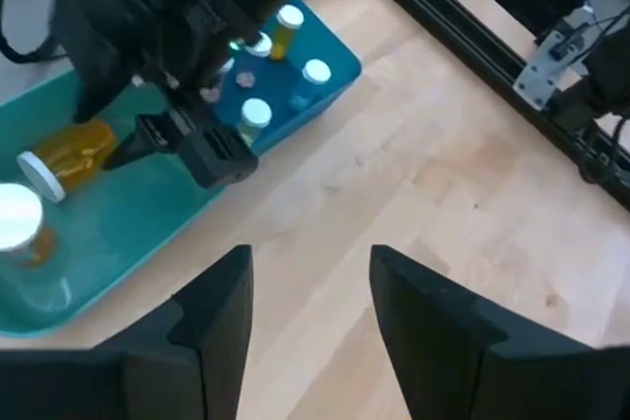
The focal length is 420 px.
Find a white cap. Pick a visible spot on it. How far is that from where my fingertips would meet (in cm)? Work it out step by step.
Where the fingertips would meet: pixel (314, 265), depth ≈ 11.0 cm
White cap: pixel (4, 210), depth ≈ 26.7 cm
Forward = object depth − fingertip depth = 26.7 − 11.0 = 15.7 cm
Right of the fingertips ≈ -18.6 cm
Down from the fingertips ≈ -0.8 cm
Straight-line distance = √(forward² + right² + down²) = √(15.7² + (-18.6)² + (-0.8)²) = 24.4 cm
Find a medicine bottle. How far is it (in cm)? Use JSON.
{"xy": [256, 113], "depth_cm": 36.5}
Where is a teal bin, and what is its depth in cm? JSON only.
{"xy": [114, 222], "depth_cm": 35.1}
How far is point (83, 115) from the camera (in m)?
0.31
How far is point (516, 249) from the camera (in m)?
0.47
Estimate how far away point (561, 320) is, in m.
0.45
